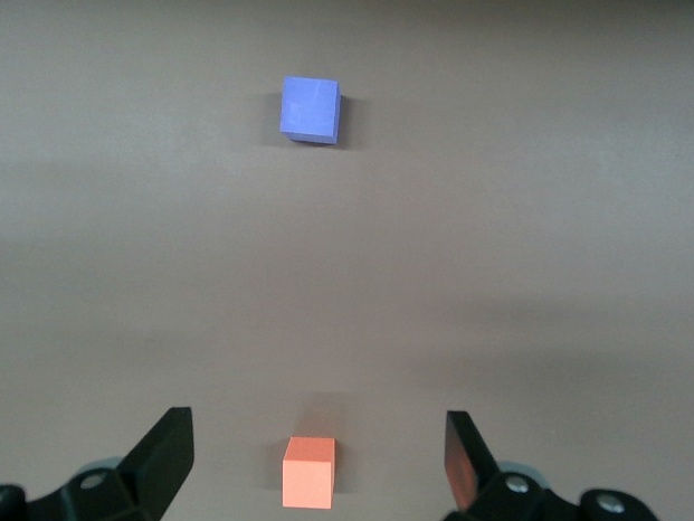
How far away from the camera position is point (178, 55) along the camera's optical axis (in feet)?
1.721

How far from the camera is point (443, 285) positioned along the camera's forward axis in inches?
21.72

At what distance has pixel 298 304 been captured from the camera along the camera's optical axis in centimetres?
56.1

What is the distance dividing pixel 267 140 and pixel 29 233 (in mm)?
334

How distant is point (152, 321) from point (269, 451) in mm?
236

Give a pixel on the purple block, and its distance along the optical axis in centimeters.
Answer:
(311, 109), 47.3 centimeters

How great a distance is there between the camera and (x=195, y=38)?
52.1cm

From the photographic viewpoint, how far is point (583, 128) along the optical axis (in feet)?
1.709

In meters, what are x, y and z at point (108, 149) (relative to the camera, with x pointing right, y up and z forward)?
(-0.299, 0.140, 0.542)

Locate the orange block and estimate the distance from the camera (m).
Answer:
(309, 472), 0.533 m

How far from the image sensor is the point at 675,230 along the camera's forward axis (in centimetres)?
53.3

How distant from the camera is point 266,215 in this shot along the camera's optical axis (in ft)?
1.794

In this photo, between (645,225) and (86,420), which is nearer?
(645,225)

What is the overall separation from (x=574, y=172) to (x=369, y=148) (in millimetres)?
256

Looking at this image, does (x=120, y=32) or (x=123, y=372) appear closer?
(x=120, y=32)

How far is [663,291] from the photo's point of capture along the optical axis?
0.544 meters

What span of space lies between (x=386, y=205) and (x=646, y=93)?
341mm

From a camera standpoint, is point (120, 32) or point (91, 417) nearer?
point (120, 32)

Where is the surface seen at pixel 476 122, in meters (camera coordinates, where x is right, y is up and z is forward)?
(0.158, 0.168, 0.524)
